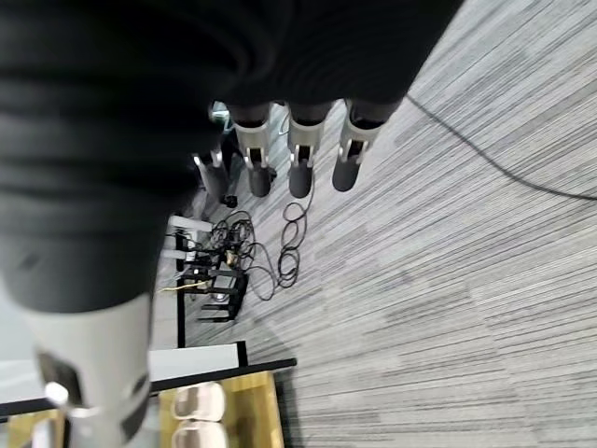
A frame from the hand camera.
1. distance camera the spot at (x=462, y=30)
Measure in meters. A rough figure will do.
0.74
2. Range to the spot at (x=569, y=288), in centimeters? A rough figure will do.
51
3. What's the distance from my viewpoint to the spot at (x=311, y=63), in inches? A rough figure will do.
3
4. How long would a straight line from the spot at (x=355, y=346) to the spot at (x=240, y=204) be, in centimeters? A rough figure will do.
86
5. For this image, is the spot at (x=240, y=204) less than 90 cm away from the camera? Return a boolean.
false
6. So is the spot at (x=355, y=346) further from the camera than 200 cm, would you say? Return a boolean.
false
